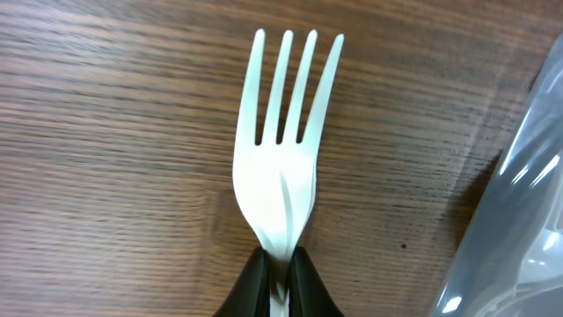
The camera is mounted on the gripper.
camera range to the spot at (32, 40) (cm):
7.6
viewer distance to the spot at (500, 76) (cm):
9.4
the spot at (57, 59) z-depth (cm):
7.8
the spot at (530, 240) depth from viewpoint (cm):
11.3
